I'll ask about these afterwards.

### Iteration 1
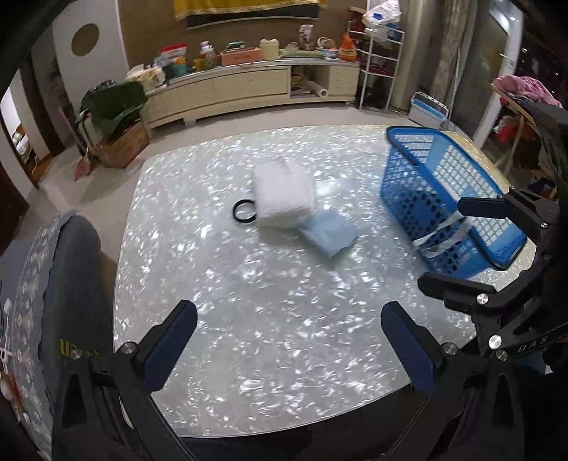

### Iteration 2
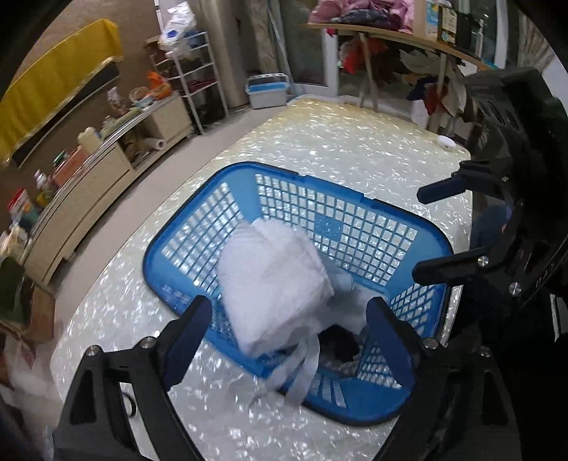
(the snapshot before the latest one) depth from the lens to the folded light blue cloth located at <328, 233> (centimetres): 32
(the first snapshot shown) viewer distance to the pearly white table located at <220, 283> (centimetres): 28
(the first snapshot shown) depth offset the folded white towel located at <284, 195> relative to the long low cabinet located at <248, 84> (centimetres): -91
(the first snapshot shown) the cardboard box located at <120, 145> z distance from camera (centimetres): 100
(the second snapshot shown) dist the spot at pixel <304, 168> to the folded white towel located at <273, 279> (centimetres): 32
